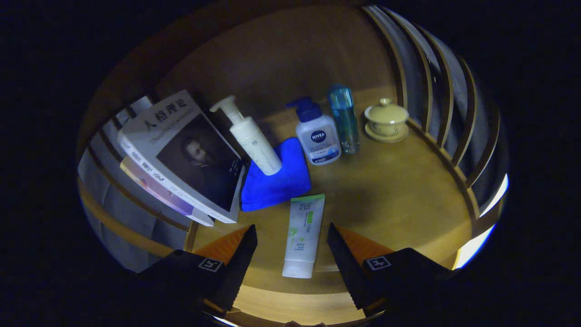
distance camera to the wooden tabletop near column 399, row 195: 7 in
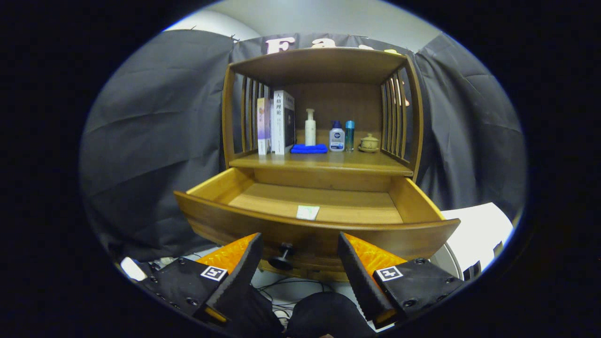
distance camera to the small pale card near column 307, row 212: 15 in
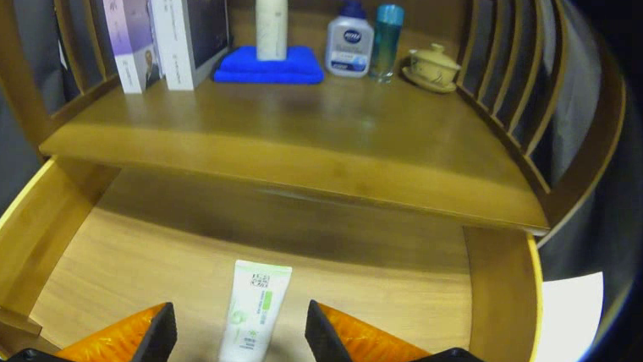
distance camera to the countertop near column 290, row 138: 9 in
